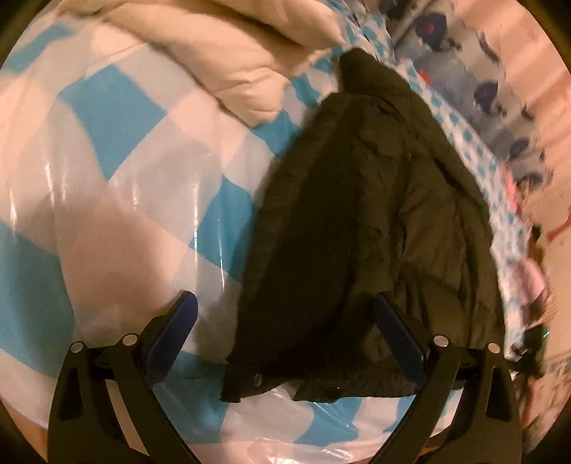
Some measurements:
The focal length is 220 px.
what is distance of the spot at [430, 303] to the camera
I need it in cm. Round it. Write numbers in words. Sixteen centimetres
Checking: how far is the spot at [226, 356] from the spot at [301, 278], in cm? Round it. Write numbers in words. Six centimetres
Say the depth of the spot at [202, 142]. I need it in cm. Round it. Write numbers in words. Thirteen centimetres
